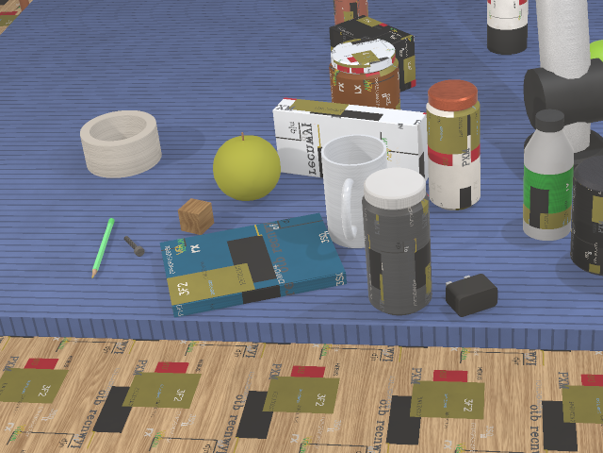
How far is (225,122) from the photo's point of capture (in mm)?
1597

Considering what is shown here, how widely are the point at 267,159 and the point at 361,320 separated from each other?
0.915 feet

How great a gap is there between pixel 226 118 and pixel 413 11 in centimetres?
44.8

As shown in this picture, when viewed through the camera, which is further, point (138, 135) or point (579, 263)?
point (138, 135)

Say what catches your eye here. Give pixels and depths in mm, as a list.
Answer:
- jar [397,241]: 1125 mm
- plug [471,294]: 1158 mm

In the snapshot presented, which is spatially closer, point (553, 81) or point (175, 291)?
point (175, 291)

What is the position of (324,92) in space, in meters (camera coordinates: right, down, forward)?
(0.034, -0.195, 1.652)

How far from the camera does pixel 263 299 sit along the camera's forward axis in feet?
4.019

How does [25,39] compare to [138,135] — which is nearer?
[138,135]

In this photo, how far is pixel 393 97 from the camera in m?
1.445

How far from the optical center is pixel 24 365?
2.660 m

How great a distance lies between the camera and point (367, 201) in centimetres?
112.4

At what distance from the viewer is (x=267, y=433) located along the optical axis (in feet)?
7.836

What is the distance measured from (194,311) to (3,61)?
2.705ft

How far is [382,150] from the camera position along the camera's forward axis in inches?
50.48

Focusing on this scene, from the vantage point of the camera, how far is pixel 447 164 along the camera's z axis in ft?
4.292

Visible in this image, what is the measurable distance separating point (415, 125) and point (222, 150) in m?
0.234

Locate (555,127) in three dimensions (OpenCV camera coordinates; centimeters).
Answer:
(27.1, -10.5, 121.2)
